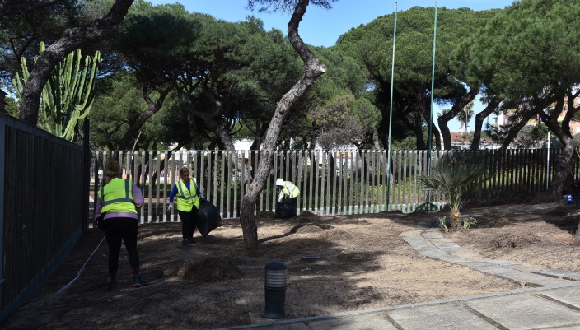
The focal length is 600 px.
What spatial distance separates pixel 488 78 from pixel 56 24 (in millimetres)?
13394

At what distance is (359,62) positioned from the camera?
36219mm

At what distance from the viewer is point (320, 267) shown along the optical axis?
340 inches

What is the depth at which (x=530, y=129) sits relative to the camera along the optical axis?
37.3 meters

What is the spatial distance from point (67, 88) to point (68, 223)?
6827 mm

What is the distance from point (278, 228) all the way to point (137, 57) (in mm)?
11626

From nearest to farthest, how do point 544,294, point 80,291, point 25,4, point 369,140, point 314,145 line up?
point 544,294, point 80,291, point 25,4, point 314,145, point 369,140

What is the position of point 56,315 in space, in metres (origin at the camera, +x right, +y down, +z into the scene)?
(-2.31, 1.49, 5.95)

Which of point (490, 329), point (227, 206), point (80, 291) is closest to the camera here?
point (490, 329)

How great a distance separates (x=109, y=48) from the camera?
71.4 feet

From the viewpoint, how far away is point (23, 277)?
649cm

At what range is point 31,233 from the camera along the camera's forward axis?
687cm

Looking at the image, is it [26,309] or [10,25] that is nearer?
[26,309]

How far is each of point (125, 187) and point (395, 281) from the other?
3.52 metres

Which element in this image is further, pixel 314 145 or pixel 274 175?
pixel 314 145

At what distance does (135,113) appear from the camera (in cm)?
3588

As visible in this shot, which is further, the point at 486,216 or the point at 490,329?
the point at 486,216

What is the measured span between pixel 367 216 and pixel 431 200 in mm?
3919

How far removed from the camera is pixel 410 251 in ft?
32.9

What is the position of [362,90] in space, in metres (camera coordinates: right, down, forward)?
(4.23, -4.40, 35.28)

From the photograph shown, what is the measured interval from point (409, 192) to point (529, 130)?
22.4 metres

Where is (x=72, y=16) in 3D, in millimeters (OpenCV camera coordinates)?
(-6352, -4339, 17578)

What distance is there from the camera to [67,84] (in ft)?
53.5
